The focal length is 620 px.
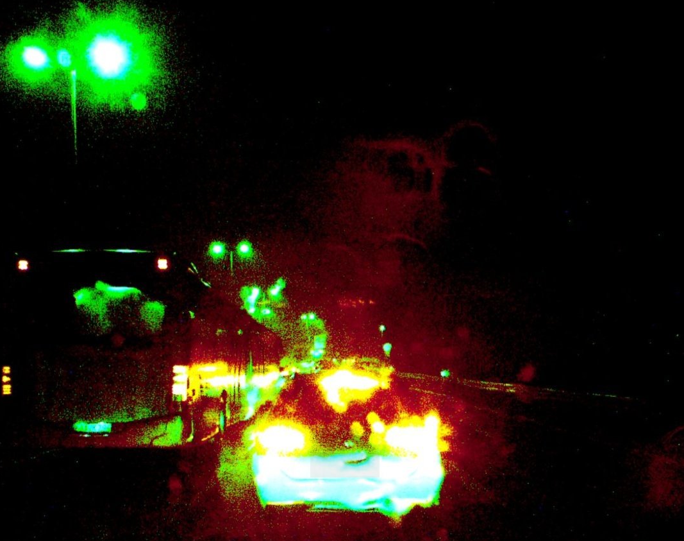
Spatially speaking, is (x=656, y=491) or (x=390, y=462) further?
(x=656, y=491)

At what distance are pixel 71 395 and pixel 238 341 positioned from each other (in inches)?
232

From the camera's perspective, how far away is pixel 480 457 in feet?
31.5

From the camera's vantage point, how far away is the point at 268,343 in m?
21.2

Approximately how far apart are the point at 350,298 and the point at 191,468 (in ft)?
15.5

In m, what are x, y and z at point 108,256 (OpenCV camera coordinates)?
(-3.12, -0.19, 8.33)

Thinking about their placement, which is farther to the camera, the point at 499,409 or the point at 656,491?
the point at 499,409

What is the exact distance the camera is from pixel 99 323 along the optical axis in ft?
26.7

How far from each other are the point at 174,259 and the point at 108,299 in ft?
3.33

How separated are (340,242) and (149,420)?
14.0 feet

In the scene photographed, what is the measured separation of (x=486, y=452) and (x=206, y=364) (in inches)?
192

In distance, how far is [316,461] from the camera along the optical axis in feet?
16.5

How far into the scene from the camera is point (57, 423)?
7.95 m

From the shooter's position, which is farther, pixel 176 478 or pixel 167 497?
pixel 176 478

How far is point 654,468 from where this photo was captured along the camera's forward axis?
8497mm

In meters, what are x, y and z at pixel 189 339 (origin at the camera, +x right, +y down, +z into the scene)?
(-2.08, 0.91, 8.38)

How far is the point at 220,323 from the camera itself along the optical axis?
11.0 meters

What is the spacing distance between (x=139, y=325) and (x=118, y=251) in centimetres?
104

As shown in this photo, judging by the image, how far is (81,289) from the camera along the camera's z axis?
27.0 feet

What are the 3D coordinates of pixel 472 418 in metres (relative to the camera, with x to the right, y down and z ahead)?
(3.47, 3.85, 16.25)

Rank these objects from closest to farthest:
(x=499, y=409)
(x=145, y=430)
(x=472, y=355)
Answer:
(x=145, y=430)
(x=499, y=409)
(x=472, y=355)

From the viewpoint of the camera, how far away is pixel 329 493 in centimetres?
498

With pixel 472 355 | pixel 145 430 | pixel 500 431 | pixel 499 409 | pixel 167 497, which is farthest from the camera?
pixel 472 355
